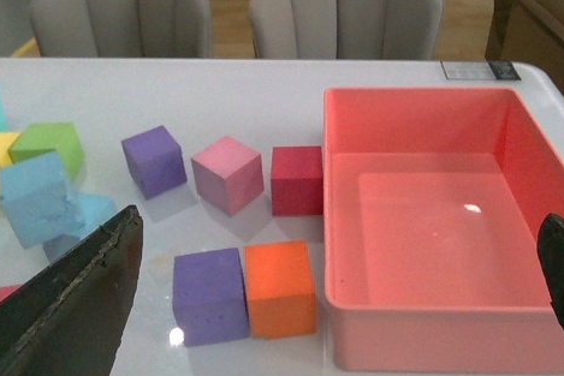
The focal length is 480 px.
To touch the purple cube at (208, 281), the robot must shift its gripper 9 centimetres left, 27 centimetres down and 22 centimetres forward.
